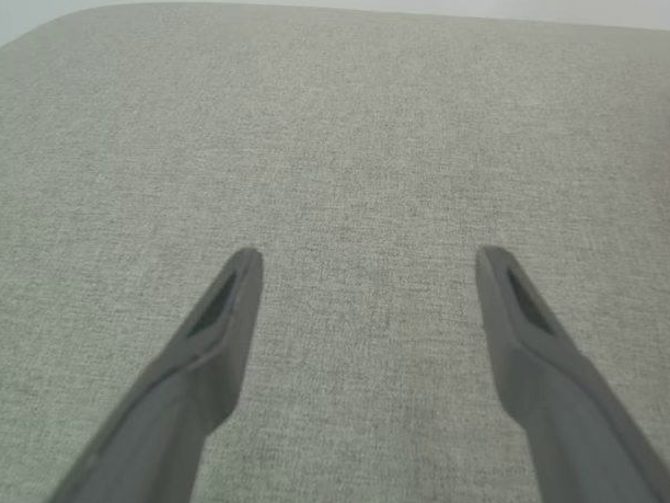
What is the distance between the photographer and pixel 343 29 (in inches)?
14.83

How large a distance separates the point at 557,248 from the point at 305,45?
226 millimetres

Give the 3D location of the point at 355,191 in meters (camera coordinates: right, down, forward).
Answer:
(0.009, -0.027, 0.235)

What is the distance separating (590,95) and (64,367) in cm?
29.0

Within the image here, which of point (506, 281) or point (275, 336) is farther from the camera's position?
point (275, 336)

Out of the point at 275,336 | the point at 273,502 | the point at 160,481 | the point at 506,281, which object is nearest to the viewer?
the point at 160,481

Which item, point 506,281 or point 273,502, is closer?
point 506,281

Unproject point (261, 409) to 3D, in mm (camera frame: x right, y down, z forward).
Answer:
(-24, 51, 172)

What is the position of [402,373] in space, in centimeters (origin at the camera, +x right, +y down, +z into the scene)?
(2.3, 4.1, 17.7)

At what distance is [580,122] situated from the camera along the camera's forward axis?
268 mm

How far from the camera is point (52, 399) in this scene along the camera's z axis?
0.18 m

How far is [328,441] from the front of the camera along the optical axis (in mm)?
165

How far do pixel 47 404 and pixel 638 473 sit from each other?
0.18 metres

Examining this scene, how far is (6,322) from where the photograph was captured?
19.9cm

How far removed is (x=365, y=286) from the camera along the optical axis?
0.657 ft

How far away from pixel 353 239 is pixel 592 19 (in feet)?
1.73

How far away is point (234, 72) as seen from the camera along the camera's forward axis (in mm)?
323

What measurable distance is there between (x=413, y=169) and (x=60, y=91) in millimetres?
225

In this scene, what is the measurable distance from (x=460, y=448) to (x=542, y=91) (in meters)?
0.22

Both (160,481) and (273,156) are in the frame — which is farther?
(273,156)

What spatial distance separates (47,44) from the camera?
1.280 ft

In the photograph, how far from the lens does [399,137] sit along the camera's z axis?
0.26 metres

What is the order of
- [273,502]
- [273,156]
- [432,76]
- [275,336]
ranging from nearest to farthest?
[273,502] < [275,336] < [273,156] < [432,76]
